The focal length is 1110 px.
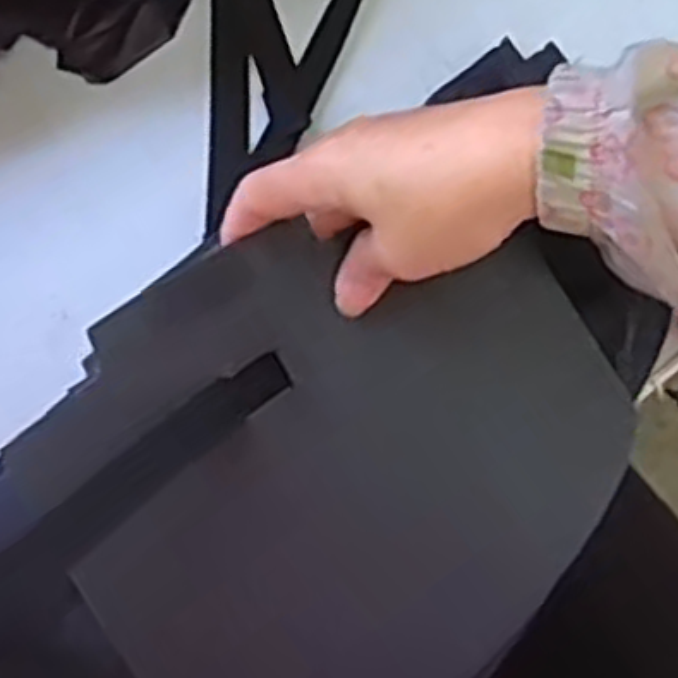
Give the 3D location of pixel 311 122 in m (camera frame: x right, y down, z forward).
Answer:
(-0.014, -0.111, 0.566)

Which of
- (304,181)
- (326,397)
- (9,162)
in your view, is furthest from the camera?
(9,162)

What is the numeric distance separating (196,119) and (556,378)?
9.28 inches

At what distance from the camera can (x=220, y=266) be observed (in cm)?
44.7

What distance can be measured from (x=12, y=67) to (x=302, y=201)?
0.814 feet

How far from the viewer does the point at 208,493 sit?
1.460 ft

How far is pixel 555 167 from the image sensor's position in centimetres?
36.0

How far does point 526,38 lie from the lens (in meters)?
0.57

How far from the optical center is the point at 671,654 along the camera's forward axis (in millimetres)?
581

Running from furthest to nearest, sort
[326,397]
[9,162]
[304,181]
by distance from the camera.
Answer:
1. [9,162]
2. [326,397]
3. [304,181]

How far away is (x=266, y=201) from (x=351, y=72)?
6.68 inches

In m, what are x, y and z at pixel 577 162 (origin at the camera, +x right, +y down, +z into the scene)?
(0.079, -0.058, 0.357)

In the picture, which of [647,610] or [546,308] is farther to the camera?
[647,610]

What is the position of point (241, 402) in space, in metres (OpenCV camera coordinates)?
(-0.038, 0.024, 0.448)

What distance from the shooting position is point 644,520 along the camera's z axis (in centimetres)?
61.0

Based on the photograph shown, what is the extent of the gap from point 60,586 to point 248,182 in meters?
0.17

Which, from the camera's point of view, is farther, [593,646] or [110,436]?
[593,646]

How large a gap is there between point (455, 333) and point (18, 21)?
0.971ft

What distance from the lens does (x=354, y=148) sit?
1.311 feet

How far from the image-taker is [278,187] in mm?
427

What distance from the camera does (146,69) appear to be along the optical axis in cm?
57.6

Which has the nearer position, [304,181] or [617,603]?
[304,181]

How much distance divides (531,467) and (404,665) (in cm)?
9.2
